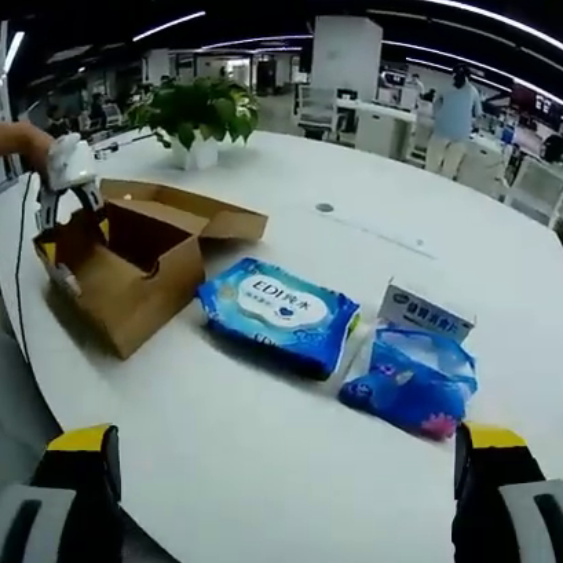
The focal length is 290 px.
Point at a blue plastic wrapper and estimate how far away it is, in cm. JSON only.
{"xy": [255, 303], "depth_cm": 32.4}
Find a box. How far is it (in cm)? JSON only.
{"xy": [136, 280], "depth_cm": 28.2}
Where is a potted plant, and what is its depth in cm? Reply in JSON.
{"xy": [192, 117], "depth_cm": 62.4}
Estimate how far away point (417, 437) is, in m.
0.254
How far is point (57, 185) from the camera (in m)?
0.280
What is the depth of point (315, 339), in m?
0.293
